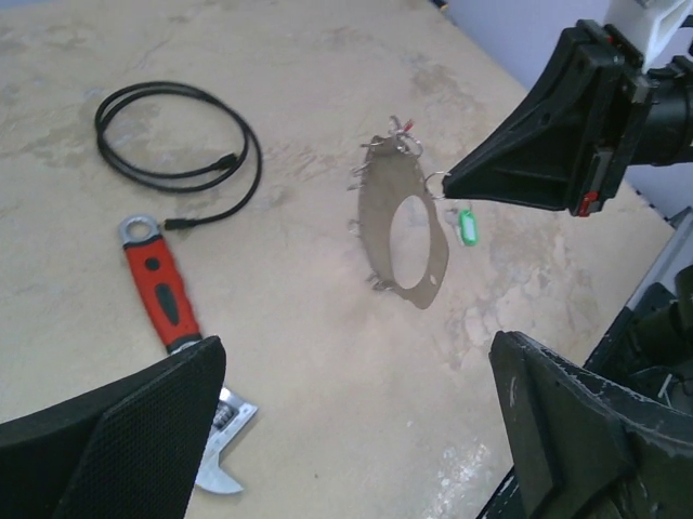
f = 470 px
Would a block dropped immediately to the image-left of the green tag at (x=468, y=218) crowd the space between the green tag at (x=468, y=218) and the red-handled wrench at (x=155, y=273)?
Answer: yes
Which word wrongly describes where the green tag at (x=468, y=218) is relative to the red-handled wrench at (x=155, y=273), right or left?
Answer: left
